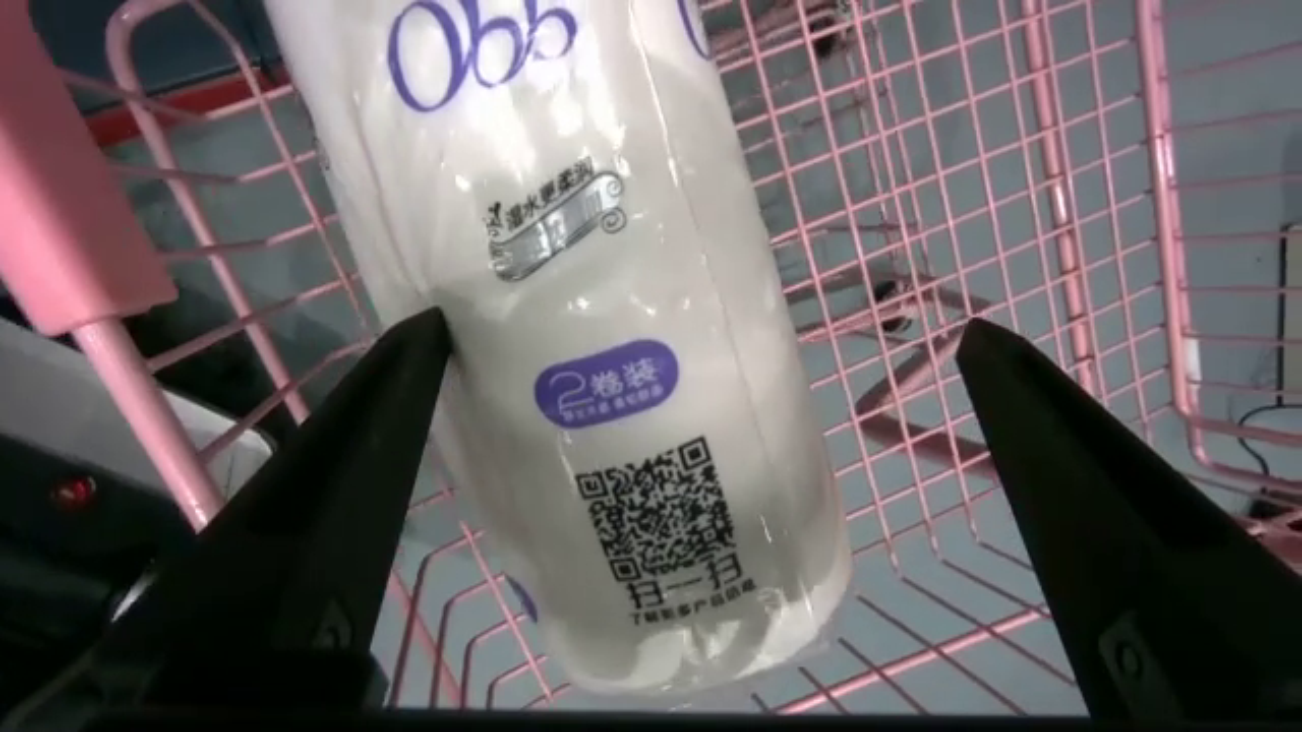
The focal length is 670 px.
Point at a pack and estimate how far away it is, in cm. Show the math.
Pixel: (590, 367)
Edges: (454, 357), (768, 248)
Size in pixels = sqrt((768 - 454)^2 + (357 - 248)^2) = 332 px
True size: about 6.2 cm
Depth = focal length * true size / size in pixels = 670 * 6.2 / 332 = 12.5 cm
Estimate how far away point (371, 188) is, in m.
0.12
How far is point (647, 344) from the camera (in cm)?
11.9
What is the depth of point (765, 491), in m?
0.13
